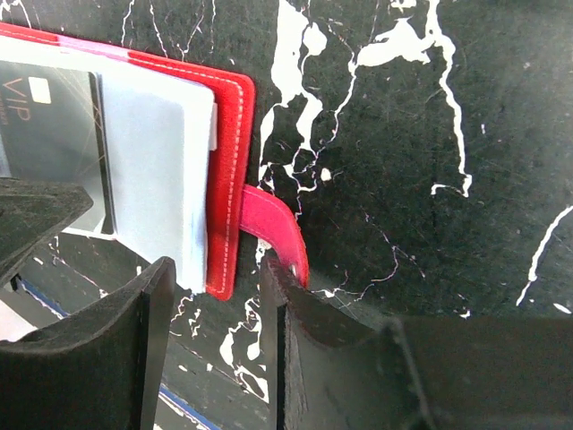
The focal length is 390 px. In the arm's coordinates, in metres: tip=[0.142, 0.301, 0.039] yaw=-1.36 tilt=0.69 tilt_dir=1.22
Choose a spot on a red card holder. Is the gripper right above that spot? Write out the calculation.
Red card holder: at (243, 208)
Spot straight below the gripper: (248, 237)
Offset right in the image ≈ -0.002 m
Offset up in the image ≈ 0.015 m
Image right, in the arm's axes = (cos(yaw), sin(yaw)) = (cos(-1.36), sin(-1.36)) = (0.209, -0.978)
Image up, in the arm's axes = (-sin(yaw), cos(yaw)) = (0.978, 0.209)
Move = offset right × image right + offset up × image up = -0.002 × (0.209, -0.978) + 0.015 × (0.978, 0.209) = (0.014, 0.005) m
New position = tip + move = (0.142, 0.301) + (0.014, 0.005) = (0.156, 0.306) m
Length of the move = √(0.014² + 0.005²) = 0.015 m
Lined up (within 0.02 m)? 0.015 < 0.02, so yes
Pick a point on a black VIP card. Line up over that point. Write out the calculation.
Black VIP card: at (46, 98)
Spot straight below the gripper: (248, 237)
Offset right in the image ≈ -0.093 m
Offset up in the image ≈ 0.052 m
Image right, in the arm's axes = (cos(yaw), sin(yaw)) = (cos(-1.36), sin(-1.36)) = (0.209, -0.978)
Image up, in the arm's axes = (-sin(yaw), cos(yaw)) = (0.978, 0.209)
Move = offset right × image right + offset up × image up = -0.093 × (0.209, -0.978) + 0.052 × (0.978, 0.209) = (0.031, 0.102) m
New position = tip + move = (0.142, 0.301) + (0.031, 0.102) = (0.173, 0.403) m
Length of the move = √(0.031² + 0.102²) = 0.107 m
Lined up before moving (within 0.02 m)? 0.107 ≥ 0.02, so no
